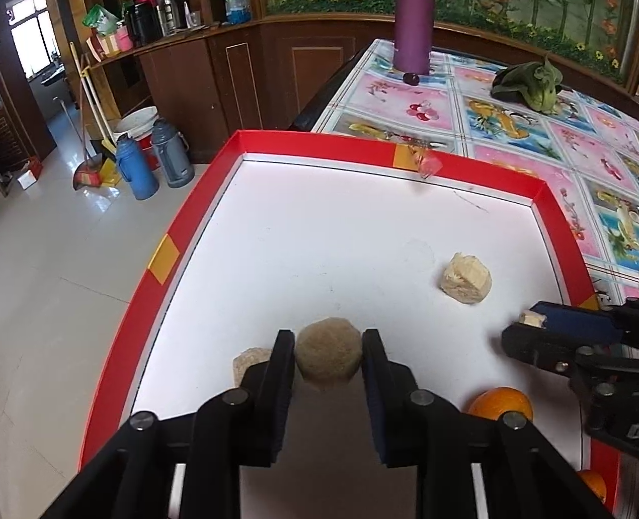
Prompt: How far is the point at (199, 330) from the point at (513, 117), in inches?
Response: ~17.3 inches

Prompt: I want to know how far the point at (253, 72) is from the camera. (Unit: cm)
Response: ~121.8 centimetres

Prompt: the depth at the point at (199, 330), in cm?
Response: ~15.6 centimetres

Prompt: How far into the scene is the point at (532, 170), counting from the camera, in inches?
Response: ~10.1 inches

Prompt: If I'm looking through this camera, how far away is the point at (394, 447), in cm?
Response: ~6.5 centimetres

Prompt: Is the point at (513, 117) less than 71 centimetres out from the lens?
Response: yes

